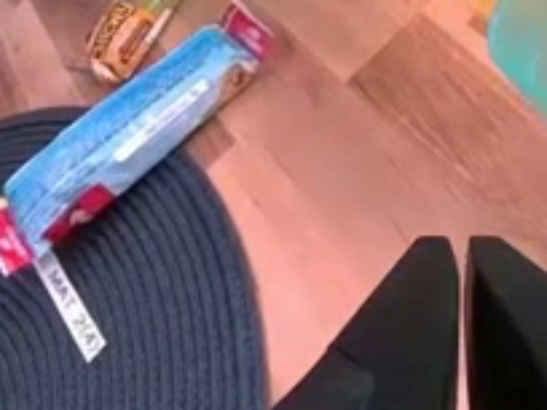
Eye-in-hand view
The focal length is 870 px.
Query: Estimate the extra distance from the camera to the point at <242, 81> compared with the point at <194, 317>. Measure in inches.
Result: Around 2.0 inches.
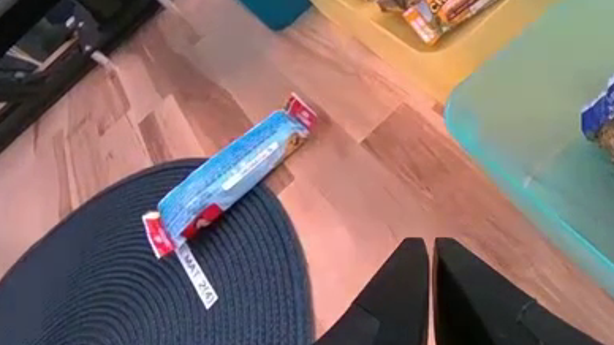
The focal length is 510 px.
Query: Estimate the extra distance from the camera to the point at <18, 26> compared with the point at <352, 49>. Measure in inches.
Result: Around 24.6 inches.
